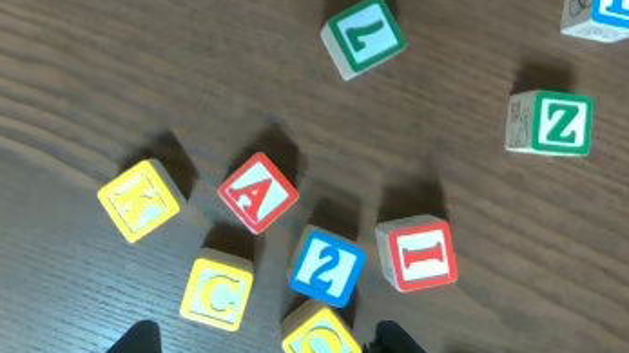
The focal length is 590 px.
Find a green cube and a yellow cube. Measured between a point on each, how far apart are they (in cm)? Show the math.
Green cube: at (551, 116), depth ~ 28.7 cm
Yellow cube: at (321, 346), depth ~ 28.5 cm
Gap across the image ~ 15.9 cm
Depth gap = 28.7 - 28.5 = 0.2 cm
Distance = sqrt(gap across the image**2 + depth gap**2) = sqrt(15.9**2 + 0.2**2) = 15.9 cm
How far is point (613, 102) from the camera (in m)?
0.318
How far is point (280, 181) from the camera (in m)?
0.284
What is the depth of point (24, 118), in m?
0.313
